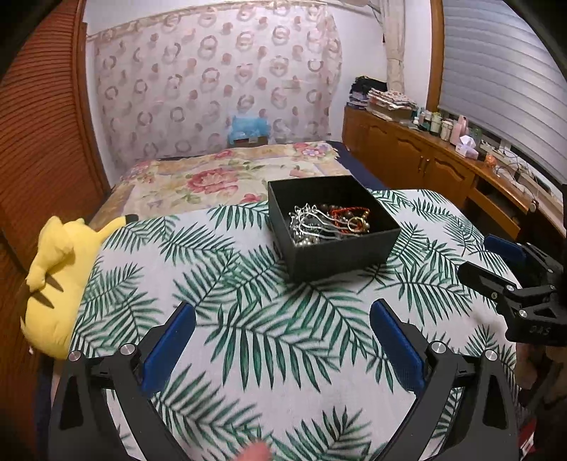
Give me the depth of pixel (312, 417). Use cm. Leave out the unit. -> 13.4
Of pixel (407, 241) and pixel (440, 202), which has the smaller depth? -> pixel (407, 241)
Work out how much farther pixel (241, 79) lies from the camera than pixel (422, 199) does. Use cm. Leave out the unit. -> 113.1
What's the range from the camera to pixel (196, 399), in cm? Leave out the unit. -> 14.0
Find the depth of pixel (178, 73). Use cm. Leave out the unit. -> 128.3
In the actual world, pixel (241, 79) is how far from pixel (422, 199), in cm? Leave out the unit. -> 186.8
